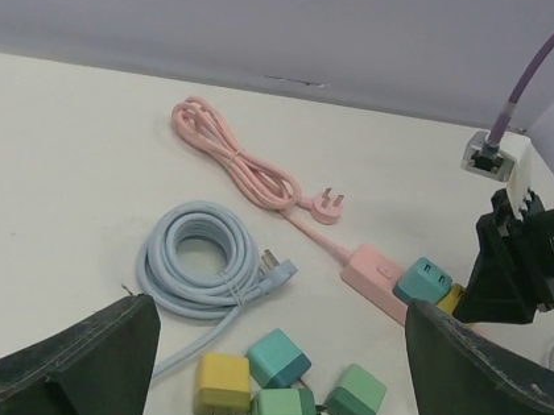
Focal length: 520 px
Could you estimate how far the spot at pixel (48, 65) is from the camera?
a) 23 inches
b) 15 inches
Answer: a
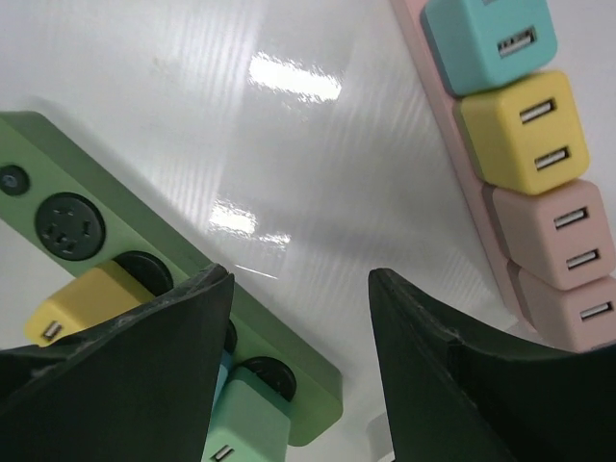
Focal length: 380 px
Could you estimate how far the spot at pixel (375, 120) is from the camera?
a) 5 inches
b) 8 inches
Answer: b
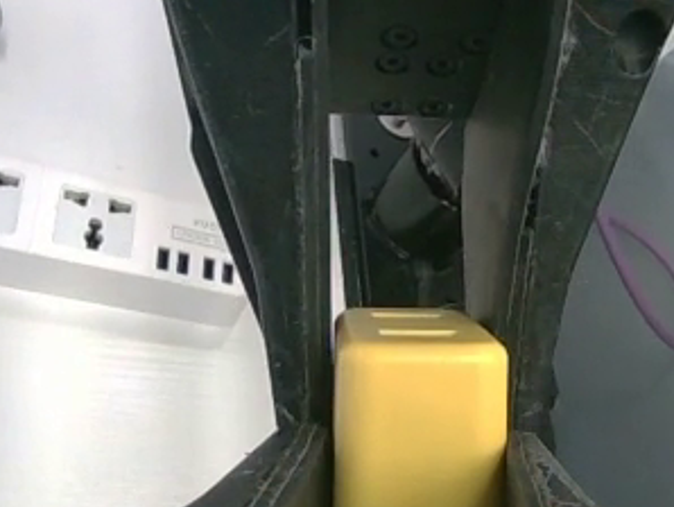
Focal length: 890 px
Could you estimate how far the spot at pixel (591, 134) is from the camera?
a) 13 inches
b) 5 inches
c) 3 inches
d) 8 inches
Answer: b
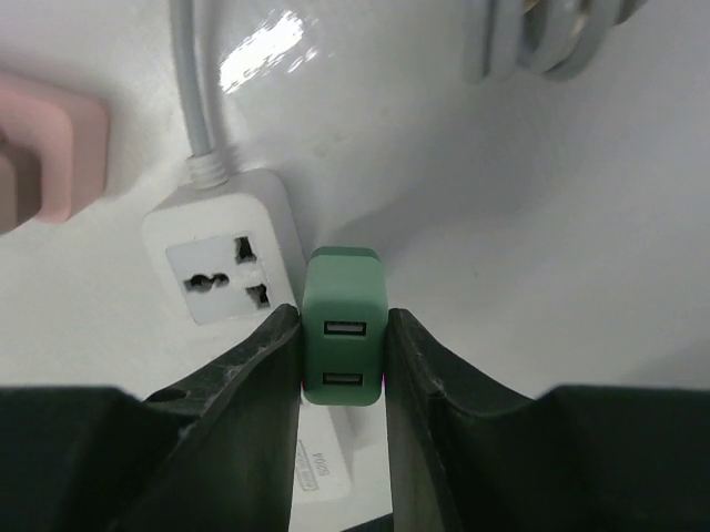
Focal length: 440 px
Could you estimate how far the spot at pixel (279, 359) is from the camera?
a) 11 inches
b) 7 inches
c) 2 inches
d) 4 inches
Answer: d
